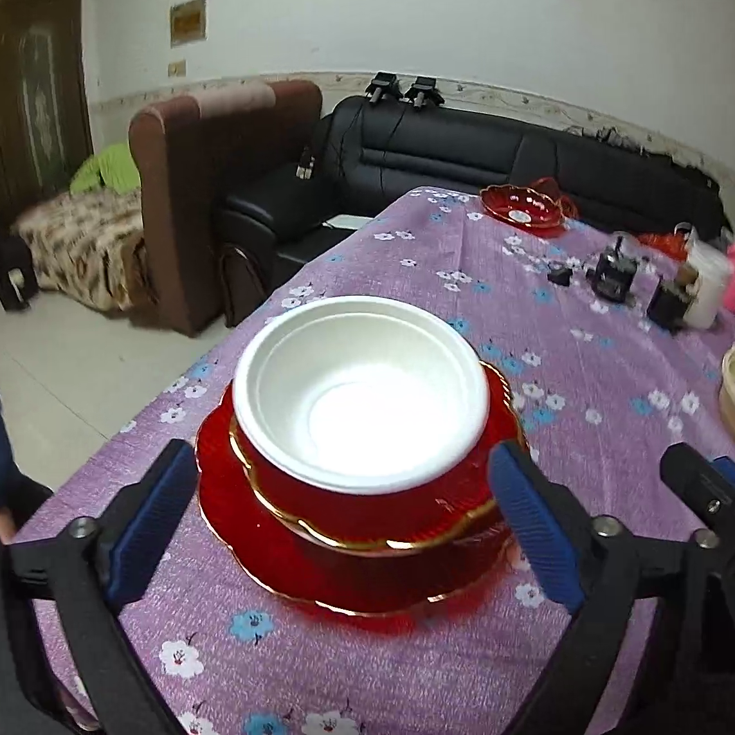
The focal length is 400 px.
Question: Suppose the purple floral cloth at <604, 388> moved straight down the image without any sideways drift. Would it end up in the right half of the frame? Format: JSON
Answer: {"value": "yes"}

Question: Someone directly in front of the camera, looking back at it, wants to face the purple floral cloth at <604, 388>. Should they turn right or left? Format: JSON
Answer: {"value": "left"}

